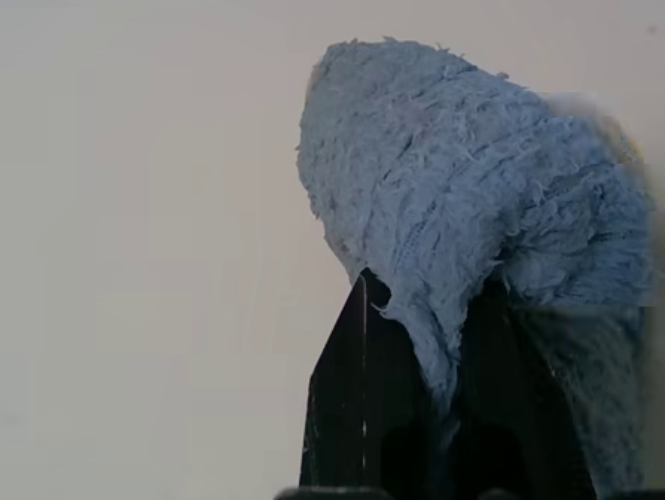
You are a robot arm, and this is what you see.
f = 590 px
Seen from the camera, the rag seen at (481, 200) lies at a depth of 9.3 centimeters.
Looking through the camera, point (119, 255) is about 20.2 centimeters away.
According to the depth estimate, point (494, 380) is 8.3 centimeters from the camera.
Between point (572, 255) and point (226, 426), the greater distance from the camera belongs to point (226, 426).
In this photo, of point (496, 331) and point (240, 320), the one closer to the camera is point (496, 331).
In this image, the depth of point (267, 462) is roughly 17.5 centimeters.
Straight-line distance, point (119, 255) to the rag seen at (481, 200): 14.5 centimeters.
